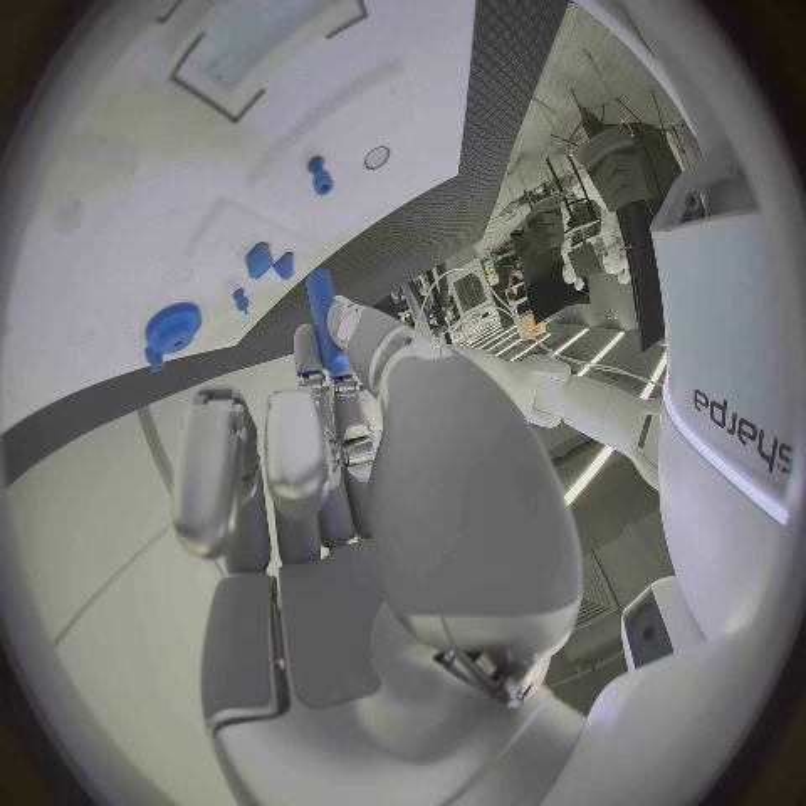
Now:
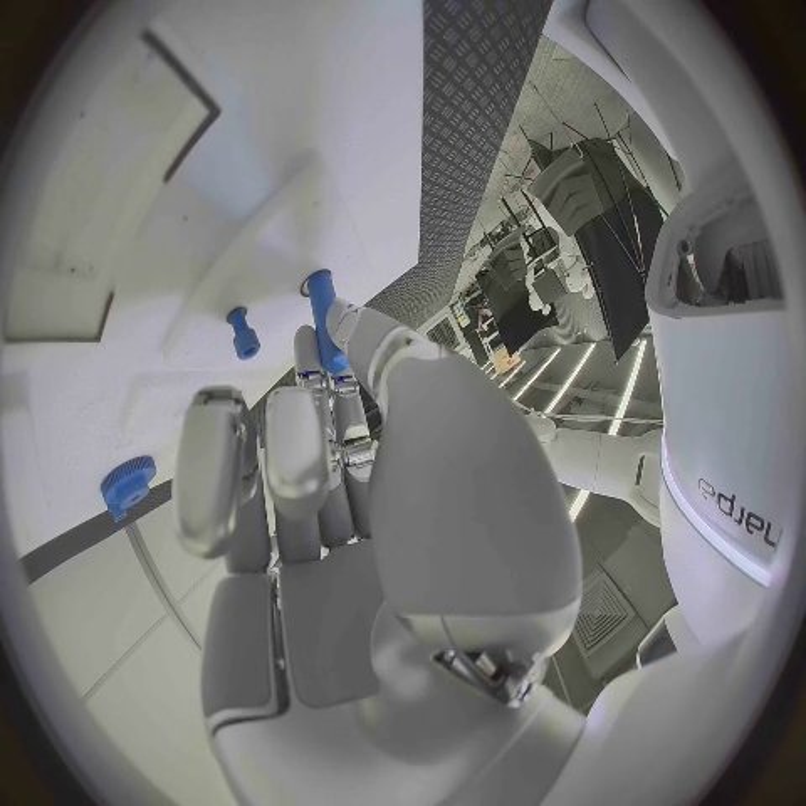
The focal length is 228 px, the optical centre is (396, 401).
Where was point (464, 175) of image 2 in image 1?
[502, 102]
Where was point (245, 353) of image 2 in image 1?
[322, 188]
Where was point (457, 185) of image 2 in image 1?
[496, 110]
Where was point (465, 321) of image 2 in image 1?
[495, 279]
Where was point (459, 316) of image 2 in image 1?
[489, 273]
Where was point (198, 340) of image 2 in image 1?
[281, 176]
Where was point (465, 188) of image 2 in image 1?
[503, 115]
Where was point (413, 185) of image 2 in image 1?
[461, 98]
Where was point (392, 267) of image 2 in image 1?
[436, 169]
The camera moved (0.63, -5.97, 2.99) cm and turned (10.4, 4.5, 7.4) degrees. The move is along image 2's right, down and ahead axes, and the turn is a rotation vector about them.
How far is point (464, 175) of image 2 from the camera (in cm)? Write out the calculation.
Same point in image 1: (502, 102)
Lens distortion: too large to triangulate
Depth ≈ 12.5 cm
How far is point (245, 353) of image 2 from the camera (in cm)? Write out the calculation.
Same point in image 1: (322, 188)
Lens distortion: too large to triangulate
Depth ≈ 10.0 cm
